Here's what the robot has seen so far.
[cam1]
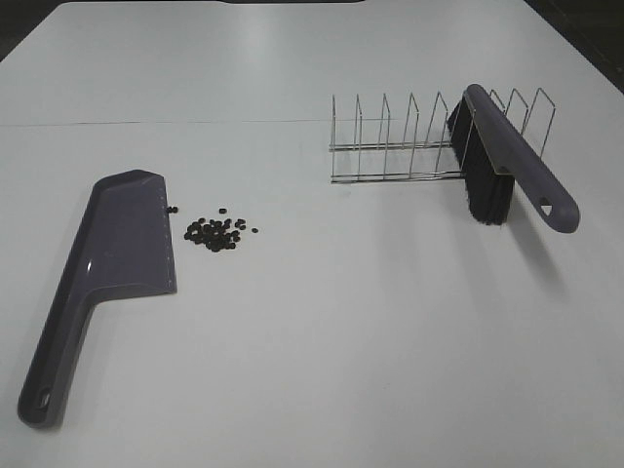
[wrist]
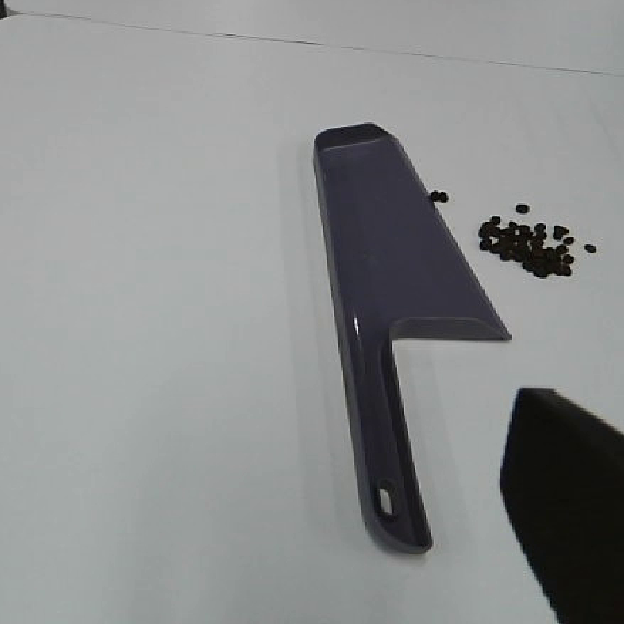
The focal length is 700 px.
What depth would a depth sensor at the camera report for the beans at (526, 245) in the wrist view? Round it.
It's 49 cm away.

